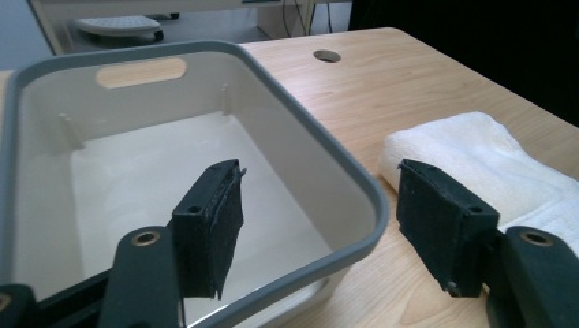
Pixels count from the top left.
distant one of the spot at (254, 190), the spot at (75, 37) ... the spot at (75, 37)
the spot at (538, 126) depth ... 43 cm
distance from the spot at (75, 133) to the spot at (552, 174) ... 46 cm
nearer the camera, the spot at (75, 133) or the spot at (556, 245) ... the spot at (556, 245)
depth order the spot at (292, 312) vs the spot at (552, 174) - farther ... the spot at (552, 174)
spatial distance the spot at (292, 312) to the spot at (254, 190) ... 12 cm
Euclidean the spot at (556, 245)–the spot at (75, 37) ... 210 cm
